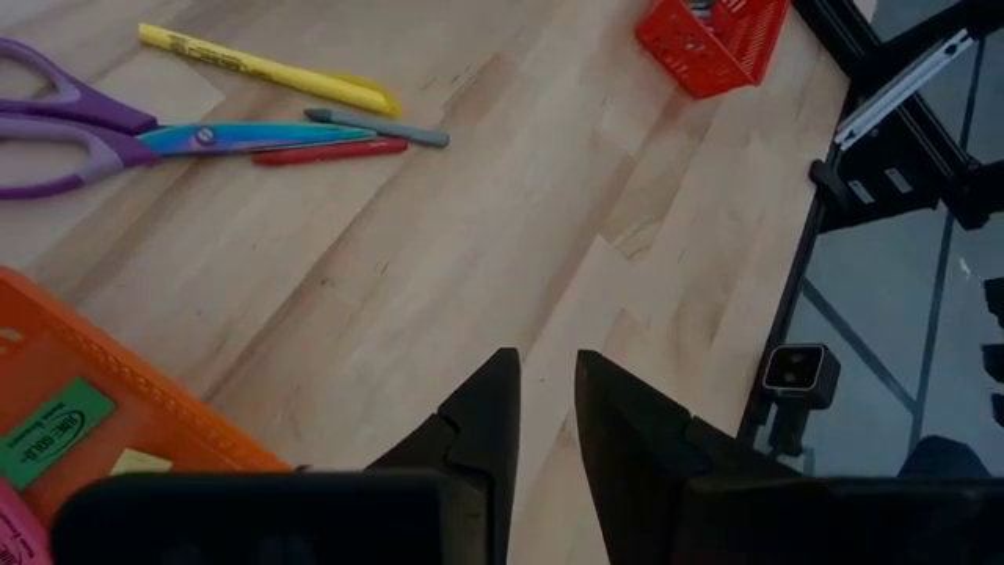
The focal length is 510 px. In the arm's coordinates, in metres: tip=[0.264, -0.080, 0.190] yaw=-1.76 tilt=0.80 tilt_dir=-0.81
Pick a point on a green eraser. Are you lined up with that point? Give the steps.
Green eraser: pixel (57, 432)
Spot straight below the gripper: (337, 408)
Error right in the picture: about -0.116 m
Error up in the picture: about -0.013 m
Picture right, in the arm's axes = (cos(yaw), sin(yaw)) = (cos(-1.76), sin(-1.76)) = (-0.188, -0.982)
Picture up, in the arm's axes = (-sin(yaw), cos(yaw)) = (0.982, -0.188)
Move = error right * picture right + error up * picture up = -0.116 * (-0.188, -0.982) + (-0.013) * (0.982, -0.188) = (0.009, 0.116) m
Goal = tip + move = (0.264, -0.080) + (0.009, 0.116) = (0.273, 0.036) m
Distance to move = sqrt(0.009^2 + 0.116^2) = 0.116 m
Lined up (within 0.02 m)? 0.116 >= 0.02, so no
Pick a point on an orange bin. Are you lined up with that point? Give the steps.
Orange bin: pixel (94, 424)
Spot straight below the gripper: (337, 408)
Error right in the picture: about -0.103 m
Error up in the picture: about -0.010 m
Picture right, in the arm's axes = (cos(yaw), sin(yaw)) = (cos(-1.76), sin(-1.76)) = (-0.188, -0.982)
Picture up, in the arm's axes = (-sin(yaw), cos(yaw)) = (0.982, -0.188)
Move = error right * picture right + error up * picture up = -0.103 * (-0.188, -0.982) + (-0.010) * (0.982, -0.188) = (0.010, 0.103) m
Goal = tip + move = (0.264, -0.080) + (0.010, 0.103) = (0.274, 0.023) m
Distance to move = sqrt(0.010^2 + 0.103^2) = 0.103 m
Lined up (within 0.02 m)? 0.103 >= 0.02, so no
